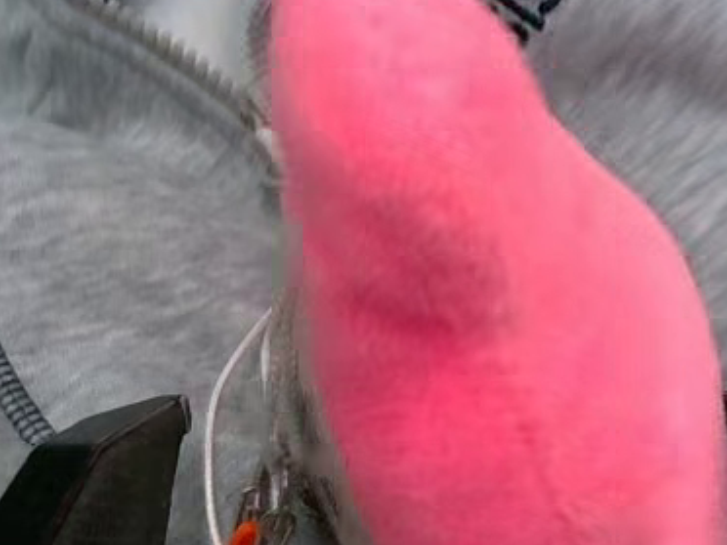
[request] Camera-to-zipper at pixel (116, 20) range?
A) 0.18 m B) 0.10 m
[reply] A)
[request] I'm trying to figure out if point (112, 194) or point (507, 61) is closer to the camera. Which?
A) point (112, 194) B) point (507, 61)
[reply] B)
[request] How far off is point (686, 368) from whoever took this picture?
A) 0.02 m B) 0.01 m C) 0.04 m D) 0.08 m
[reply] D)
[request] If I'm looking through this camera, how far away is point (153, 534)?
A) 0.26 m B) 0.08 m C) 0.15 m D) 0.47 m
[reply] B)
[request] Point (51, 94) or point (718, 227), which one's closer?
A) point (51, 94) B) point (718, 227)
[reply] B)
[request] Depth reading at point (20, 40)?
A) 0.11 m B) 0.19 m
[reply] B)
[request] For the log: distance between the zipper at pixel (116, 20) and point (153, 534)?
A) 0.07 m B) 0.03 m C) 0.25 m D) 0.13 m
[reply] D)
